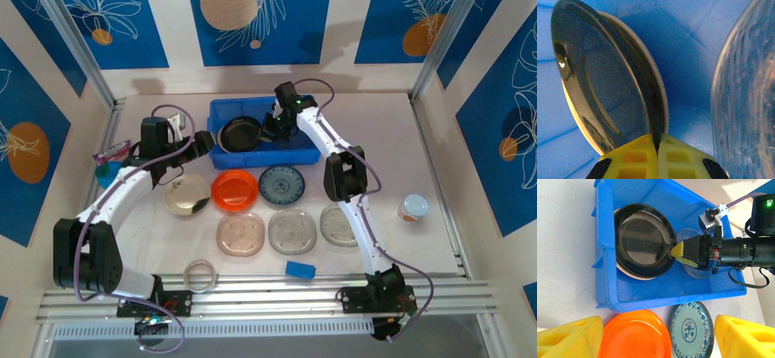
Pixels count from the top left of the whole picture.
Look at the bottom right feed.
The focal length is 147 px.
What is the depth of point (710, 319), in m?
0.380
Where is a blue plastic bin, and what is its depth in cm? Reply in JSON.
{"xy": [659, 292], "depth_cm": 31.7}
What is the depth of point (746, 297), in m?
0.586
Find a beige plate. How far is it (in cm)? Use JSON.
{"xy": [630, 275], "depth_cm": 25.0}
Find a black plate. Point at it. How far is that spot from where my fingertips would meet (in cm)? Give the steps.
Where the fingertips would meet: pixel (658, 322), depth ≈ 9.4 cm
Black plate: pixel (641, 238), depth ≈ 29.5 cm
Ahead = object depth - fingertip depth = 29.5 - 9.4 = 20.1 cm
Right of the fingertips ≈ -3.2 cm
Down from the fingertips ≈ -9.4 cm
Total distance = √(ahead² + right² + down²) = √(20.1² + (-3.2)² + (-9.4)²) = 22.4 cm
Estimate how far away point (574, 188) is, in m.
0.263
